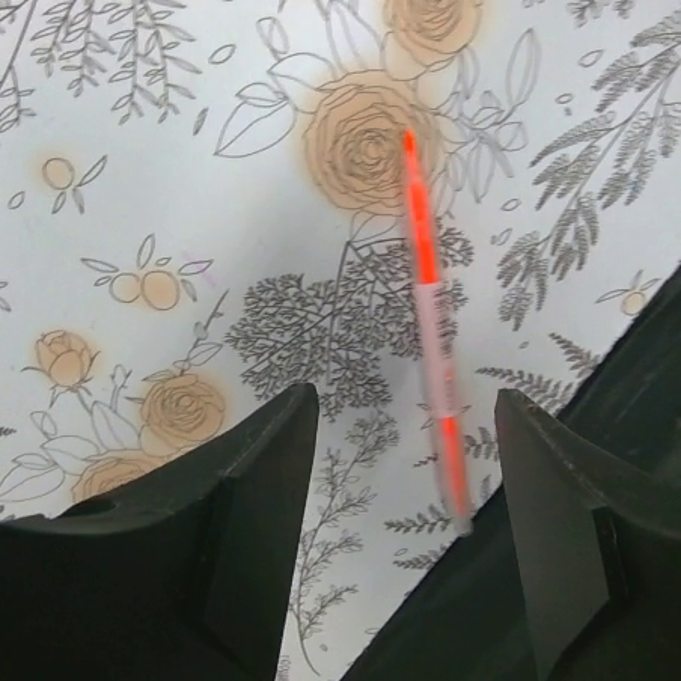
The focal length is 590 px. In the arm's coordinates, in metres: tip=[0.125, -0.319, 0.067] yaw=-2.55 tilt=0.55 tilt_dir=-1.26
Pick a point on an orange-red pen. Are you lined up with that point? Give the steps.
Orange-red pen: pixel (430, 291)
Going straight down, the gripper lands at: (382, 330)
Offset right in the picture ≈ 0.016 m
Offset up in the picture ≈ 0.013 m
Picture right, in the arm's axes = (cos(yaw), sin(yaw)) = (cos(-2.55), sin(-2.55)) = (-0.830, -0.558)
Picture up, in the arm's axes = (-sin(yaw), cos(yaw)) = (0.558, -0.830)
Move = offset right · picture right + offset up · picture up = 0.016 · (-0.830, -0.558) + 0.013 · (0.558, -0.830) = (-0.006, -0.020) m
Goal = tip + move = (0.125, -0.319) + (-0.006, -0.020) = (0.119, -0.339) m
Distance to move = √((-0.006)² + (-0.020)²) = 0.021 m
Lined up (within 0.02 m)? 0.021 ≥ 0.02, so no
